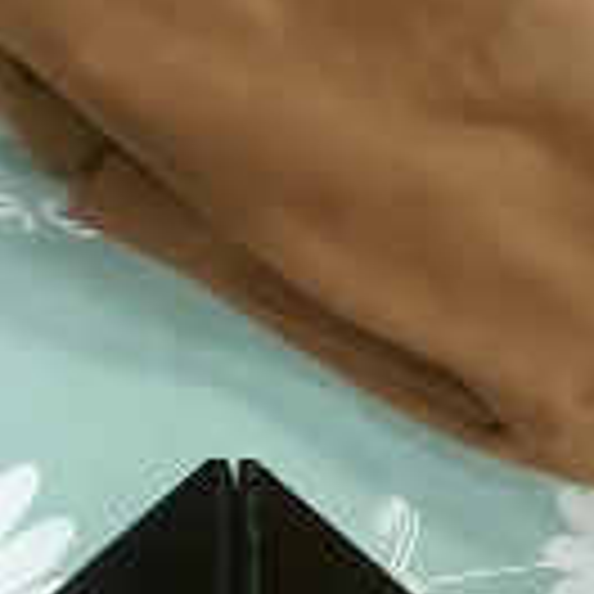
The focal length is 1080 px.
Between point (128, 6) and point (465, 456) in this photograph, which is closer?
point (128, 6)

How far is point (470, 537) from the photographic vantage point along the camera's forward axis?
15.40 inches

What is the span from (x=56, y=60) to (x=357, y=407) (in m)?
0.150

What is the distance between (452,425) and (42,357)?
0.150 metres

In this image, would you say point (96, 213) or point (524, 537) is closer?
point (96, 213)

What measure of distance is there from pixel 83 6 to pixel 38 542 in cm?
14.1

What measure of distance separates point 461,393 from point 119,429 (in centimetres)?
12.4

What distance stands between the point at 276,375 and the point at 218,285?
0.125 ft

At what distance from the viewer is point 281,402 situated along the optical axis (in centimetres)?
33.6

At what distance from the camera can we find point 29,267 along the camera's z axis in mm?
284

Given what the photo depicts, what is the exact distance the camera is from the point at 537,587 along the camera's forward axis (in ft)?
1.364

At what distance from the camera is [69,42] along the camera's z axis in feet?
0.894

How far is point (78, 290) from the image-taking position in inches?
11.52

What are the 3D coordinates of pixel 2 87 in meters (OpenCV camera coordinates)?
(-0.075, -0.053, 0.274)

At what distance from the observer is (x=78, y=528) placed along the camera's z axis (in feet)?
0.968

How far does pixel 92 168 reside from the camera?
0.960 feet

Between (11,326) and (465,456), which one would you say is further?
(465,456)

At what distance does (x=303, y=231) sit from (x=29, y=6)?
9.8 cm

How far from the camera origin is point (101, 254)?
29.6cm

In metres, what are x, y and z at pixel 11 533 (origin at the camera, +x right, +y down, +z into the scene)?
(-0.076, 0.063, 0.283)

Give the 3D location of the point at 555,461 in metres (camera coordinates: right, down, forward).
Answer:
(0.093, 0.059, 0.390)
